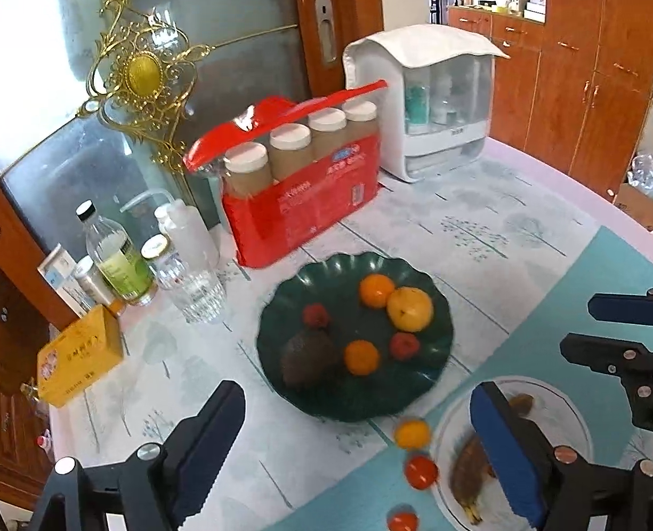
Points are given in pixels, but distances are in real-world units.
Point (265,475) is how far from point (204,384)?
Roughly 14.7 centimetres.
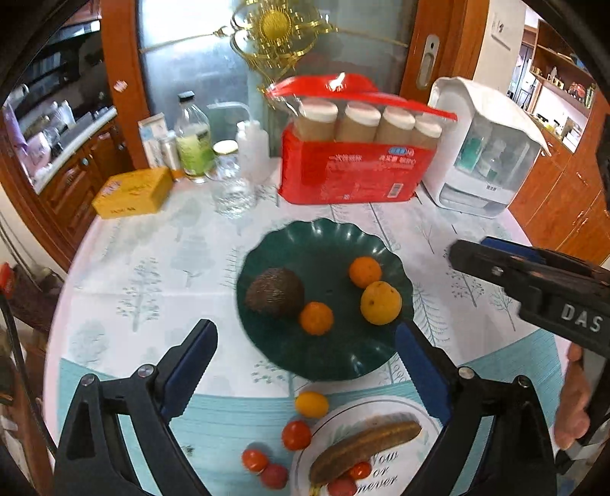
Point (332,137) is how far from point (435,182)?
Roughly 27.6 centimetres.
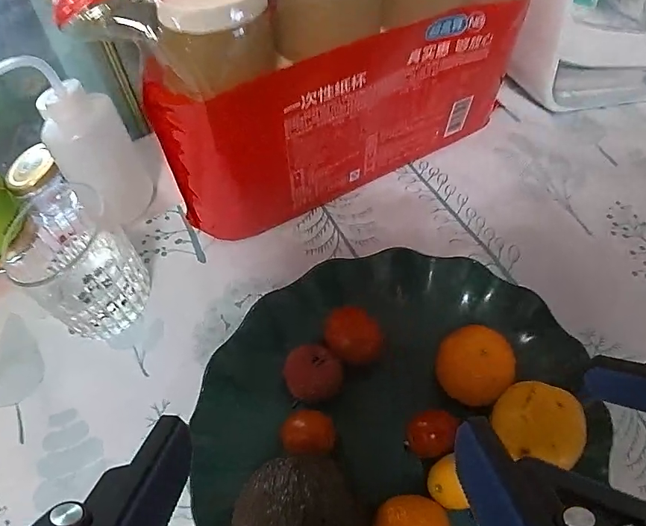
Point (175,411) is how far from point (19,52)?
Roughly 35.4 centimetres.
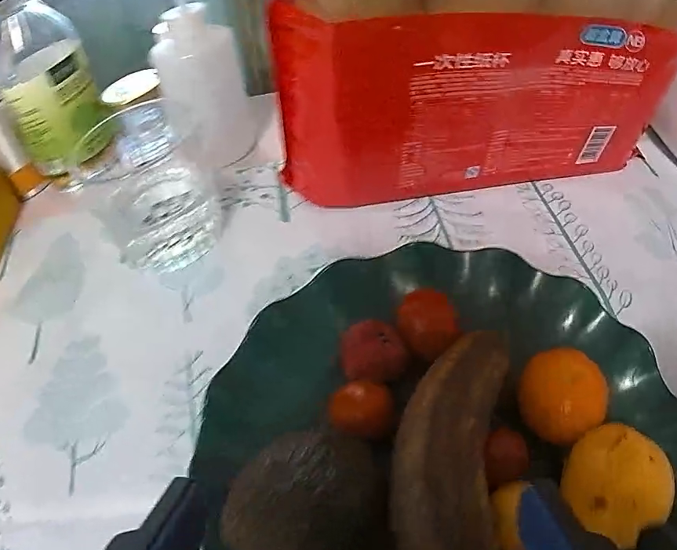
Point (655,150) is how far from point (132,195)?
Roughly 42.8 centimetres.
